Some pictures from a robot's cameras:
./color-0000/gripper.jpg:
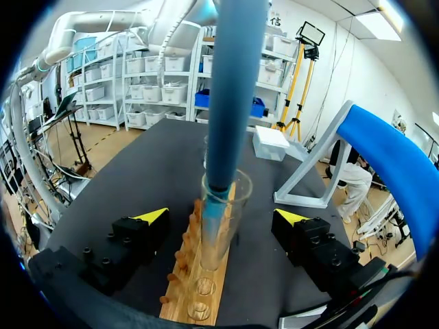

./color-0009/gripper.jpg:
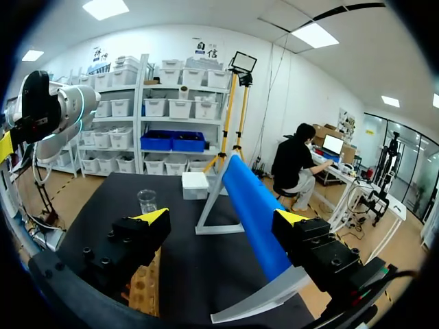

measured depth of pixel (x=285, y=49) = 6.8 ft.
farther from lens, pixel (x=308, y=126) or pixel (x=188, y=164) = Pixel (x=188, y=164).
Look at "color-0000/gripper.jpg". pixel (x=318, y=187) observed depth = 1.2 ft.
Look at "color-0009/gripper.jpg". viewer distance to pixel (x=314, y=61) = 6.9 ft.
